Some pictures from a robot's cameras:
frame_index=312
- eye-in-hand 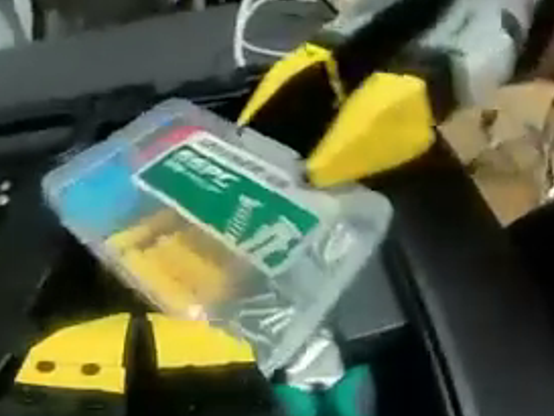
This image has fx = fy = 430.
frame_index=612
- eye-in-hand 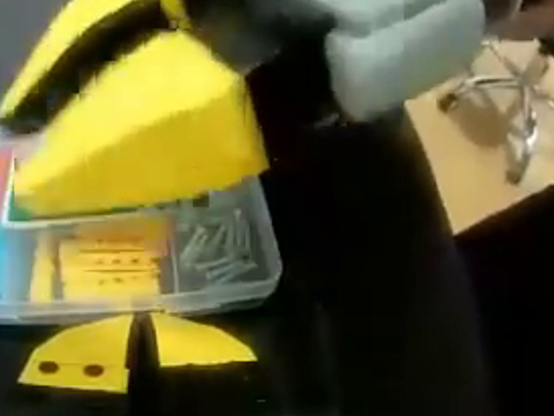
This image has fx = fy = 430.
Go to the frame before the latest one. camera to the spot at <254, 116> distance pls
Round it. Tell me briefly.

Roughly 7 inches from the viewpoint.

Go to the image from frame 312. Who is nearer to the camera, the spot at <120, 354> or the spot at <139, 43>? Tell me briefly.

Going with the spot at <120, 354>.

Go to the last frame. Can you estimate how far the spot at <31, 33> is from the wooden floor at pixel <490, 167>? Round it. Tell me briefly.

Approximately 45 inches.

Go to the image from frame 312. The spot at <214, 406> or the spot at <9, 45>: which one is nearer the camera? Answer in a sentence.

The spot at <214, 406> is the nearer one.

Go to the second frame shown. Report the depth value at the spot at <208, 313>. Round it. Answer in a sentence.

I'd say 5 inches.

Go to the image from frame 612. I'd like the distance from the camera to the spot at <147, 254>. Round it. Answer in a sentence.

Its depth is about 5 inches.

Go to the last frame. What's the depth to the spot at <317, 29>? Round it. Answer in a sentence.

It's 3 inches away.

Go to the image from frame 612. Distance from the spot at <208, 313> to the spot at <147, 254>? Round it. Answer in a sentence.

It's about 1 inch.

